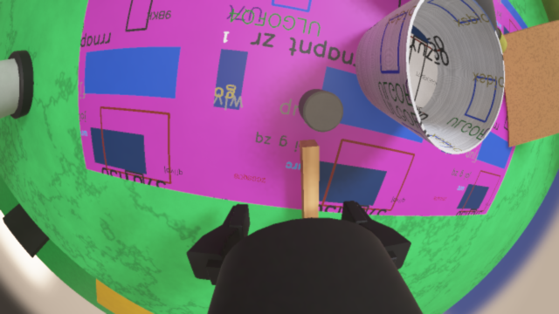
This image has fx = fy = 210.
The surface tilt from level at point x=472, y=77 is 85 degrees.
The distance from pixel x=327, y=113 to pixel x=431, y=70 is 103 mm.
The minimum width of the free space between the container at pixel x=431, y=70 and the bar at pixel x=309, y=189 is 49 mm.
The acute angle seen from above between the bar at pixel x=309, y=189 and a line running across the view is 86 degrees.
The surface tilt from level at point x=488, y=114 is 88 degrees.
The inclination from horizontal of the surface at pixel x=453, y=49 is 84 degrees.
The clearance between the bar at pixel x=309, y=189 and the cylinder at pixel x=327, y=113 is 12 mm.
